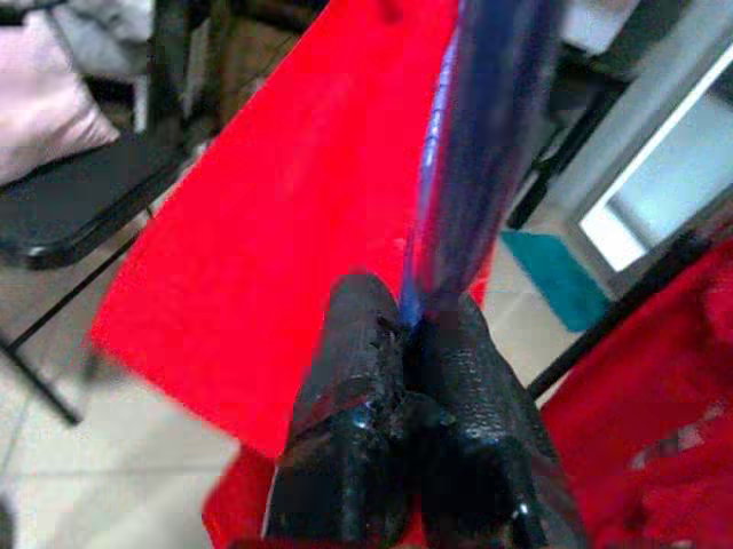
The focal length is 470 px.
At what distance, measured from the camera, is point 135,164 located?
84.8 cm

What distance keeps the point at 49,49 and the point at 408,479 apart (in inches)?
36.19

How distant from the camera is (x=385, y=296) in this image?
3.00 inches

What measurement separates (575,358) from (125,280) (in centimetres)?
60.2

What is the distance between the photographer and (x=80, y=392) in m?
0.88

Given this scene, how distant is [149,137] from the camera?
0.90 metres

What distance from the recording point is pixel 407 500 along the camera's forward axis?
2.39 inches

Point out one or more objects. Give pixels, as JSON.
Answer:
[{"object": "black seat", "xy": [70, 217]}, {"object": "blue hanger", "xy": [470, 148]}]

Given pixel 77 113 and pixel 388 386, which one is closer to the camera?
pixel 388 386

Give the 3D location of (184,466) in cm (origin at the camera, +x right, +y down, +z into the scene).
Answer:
(-31.9, 35.3, 83.3)

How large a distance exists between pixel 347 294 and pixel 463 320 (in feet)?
0.06

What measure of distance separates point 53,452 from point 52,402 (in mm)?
84

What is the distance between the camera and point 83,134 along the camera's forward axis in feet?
2.63

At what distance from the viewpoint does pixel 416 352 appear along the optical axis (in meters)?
0.07

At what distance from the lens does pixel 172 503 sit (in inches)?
31.22

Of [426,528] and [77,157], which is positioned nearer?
[426,528]

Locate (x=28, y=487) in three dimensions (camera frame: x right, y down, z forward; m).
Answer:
(-0.546, 0.357, 0.764)
